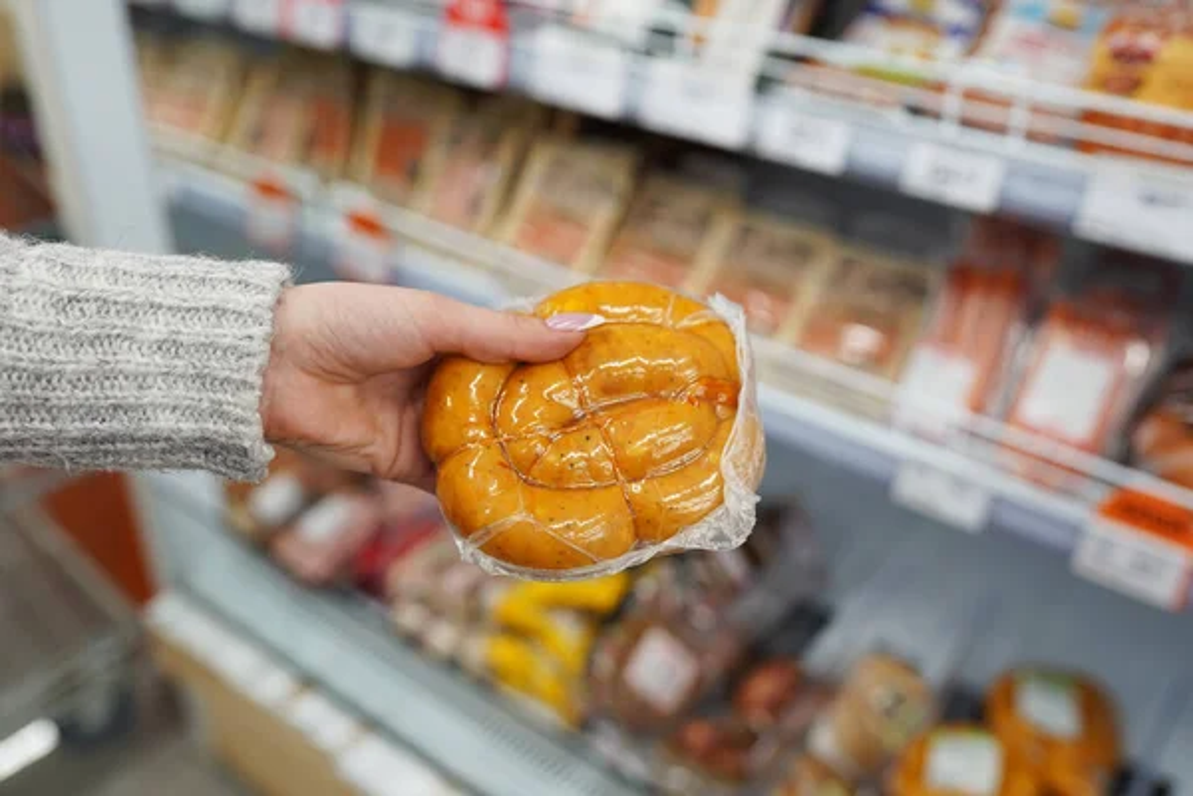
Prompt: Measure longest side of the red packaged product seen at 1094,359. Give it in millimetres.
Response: 174

